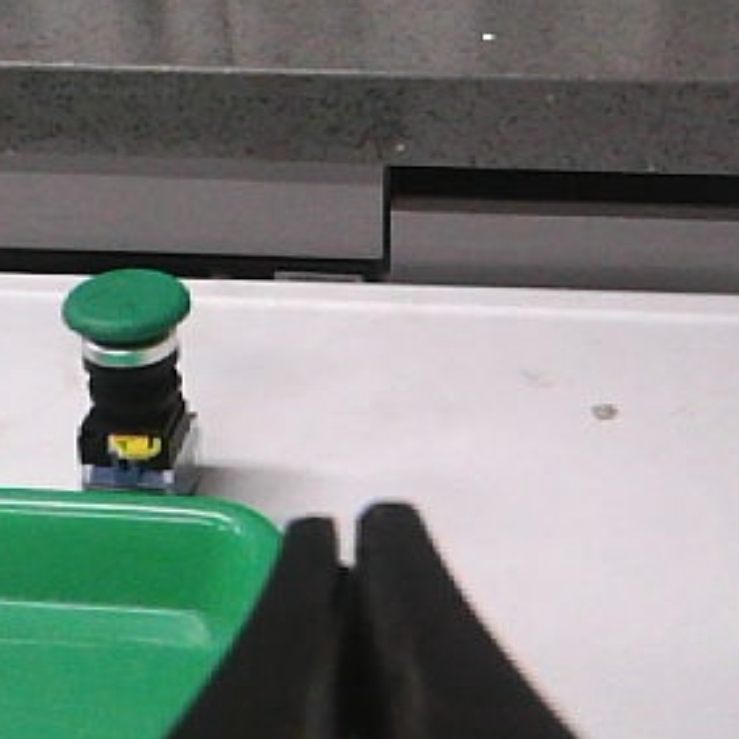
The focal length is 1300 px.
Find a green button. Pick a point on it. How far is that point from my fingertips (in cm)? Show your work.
Where the fingertips would meet: at (373, 611), depth ≈ 11.7 cm
Green button: at (133, 304), depth ≈ 38.7 cm
Forward = object depth - fingertip depth = 38.7 - 11.7 = 27.0 cm
Right of the fingertips ≈ -6.5 cm
Down from the fingertips ≈ -1.7 cm
Total distance = √(forward² + right² + down²) = √(27.0² + (-6.5)² + (-1.7)²) = 27.8 cm
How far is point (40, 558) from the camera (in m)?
0.381
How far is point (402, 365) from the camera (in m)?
0.501
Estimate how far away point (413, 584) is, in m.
0.097
